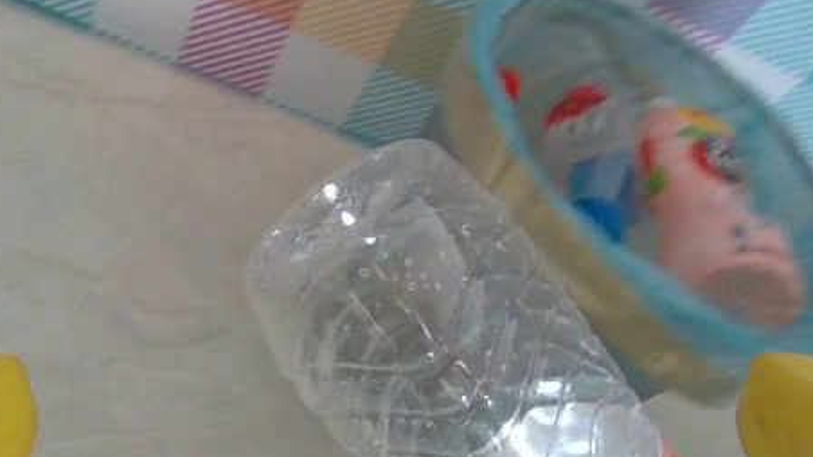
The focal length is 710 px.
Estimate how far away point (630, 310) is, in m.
0.301
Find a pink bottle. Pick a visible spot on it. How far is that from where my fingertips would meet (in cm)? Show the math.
Where the fingertips would meet: pixel (386, 391), depth ≈ 9.3 cm
Pink bottle: pixel (732, 256), depth ≈ 34.7 cm
Forward = object depth - fingertip depth = 34.7 - 9.3 = 25.4 cm
Right of the fingertips ≈ 17.3 cm
Down from the fingertips ≈ 3.0 cm
Total distance = sqrt(forward^2 + right^2 + down^2) = sqrt(25.4^2 + 17.3^2 + 3.0^2) = 30.9 cm
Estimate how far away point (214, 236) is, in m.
0.567
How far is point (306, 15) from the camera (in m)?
0.648
